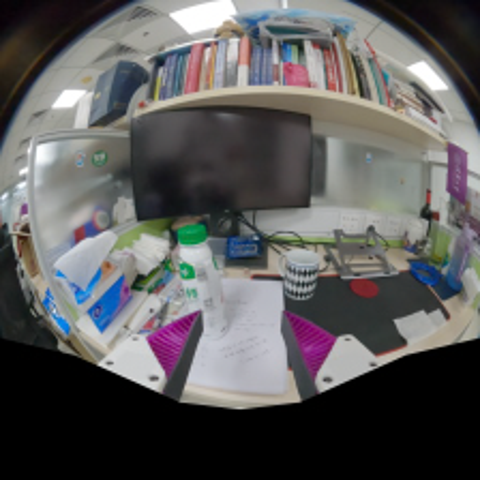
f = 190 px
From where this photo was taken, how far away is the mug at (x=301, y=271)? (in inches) 16.2 in
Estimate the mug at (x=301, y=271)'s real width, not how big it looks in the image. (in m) 0.085 m
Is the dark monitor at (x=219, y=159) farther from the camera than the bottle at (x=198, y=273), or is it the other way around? the dark monitor
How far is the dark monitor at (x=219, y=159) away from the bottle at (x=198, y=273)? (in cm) 46.6 cm
